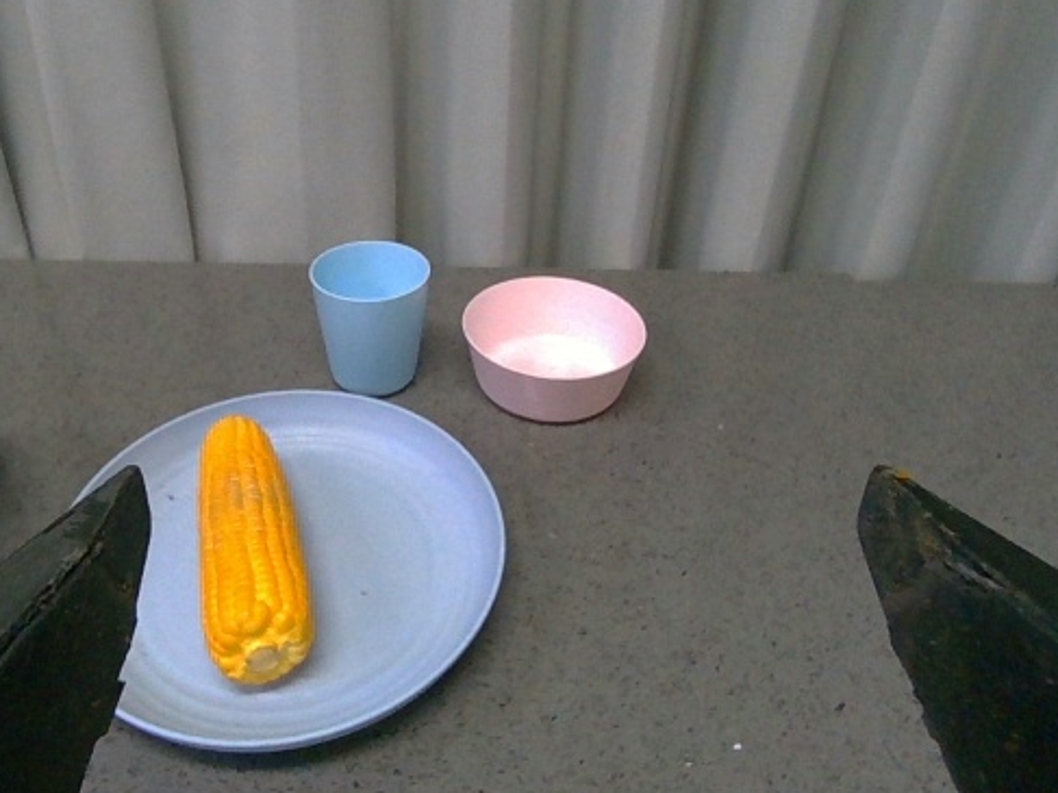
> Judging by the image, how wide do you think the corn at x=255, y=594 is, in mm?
I'd put it at 46 mm.
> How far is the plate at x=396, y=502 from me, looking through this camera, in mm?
I'd say 482 mm.
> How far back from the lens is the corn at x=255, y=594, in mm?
Depth: 373 mm.
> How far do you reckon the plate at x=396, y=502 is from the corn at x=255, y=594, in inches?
~4.9 in
